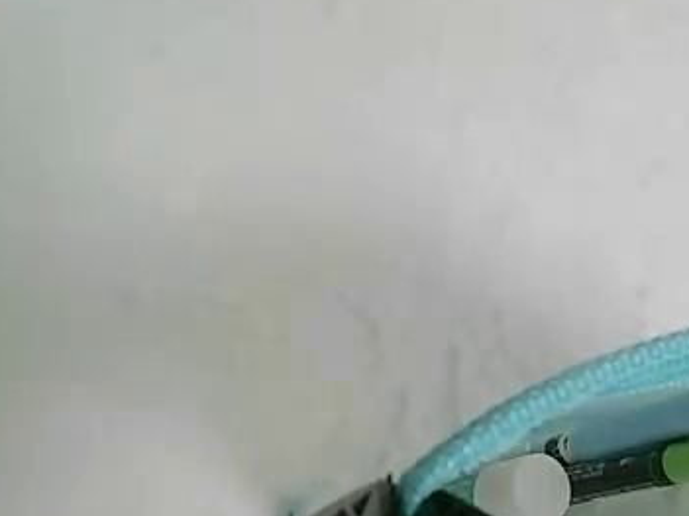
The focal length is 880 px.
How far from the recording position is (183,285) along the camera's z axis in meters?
0.375

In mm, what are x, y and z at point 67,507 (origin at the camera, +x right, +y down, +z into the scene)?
(-102, 93, 339)

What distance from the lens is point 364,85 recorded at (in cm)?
40.7

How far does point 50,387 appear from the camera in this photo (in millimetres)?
360

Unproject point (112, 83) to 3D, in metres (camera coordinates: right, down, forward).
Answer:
(-0.103, -0.077, 0.422)

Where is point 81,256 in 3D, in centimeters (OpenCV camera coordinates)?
(-10.8, 0.0, 38.4)

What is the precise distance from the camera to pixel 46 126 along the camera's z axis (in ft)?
1.362

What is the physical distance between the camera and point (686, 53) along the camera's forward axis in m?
0.395

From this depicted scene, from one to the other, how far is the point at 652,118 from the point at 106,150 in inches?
9.39

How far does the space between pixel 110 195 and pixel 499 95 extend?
17.4 cm

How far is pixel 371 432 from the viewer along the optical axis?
34.0 cm

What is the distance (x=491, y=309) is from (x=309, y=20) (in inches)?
6.52

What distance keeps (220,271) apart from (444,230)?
3.72 inches

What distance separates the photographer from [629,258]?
357 millimetres

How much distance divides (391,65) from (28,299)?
0.605ft

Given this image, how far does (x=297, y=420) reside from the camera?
0.346 meters

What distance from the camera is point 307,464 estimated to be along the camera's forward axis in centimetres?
33.8

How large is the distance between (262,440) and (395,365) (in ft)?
0.194
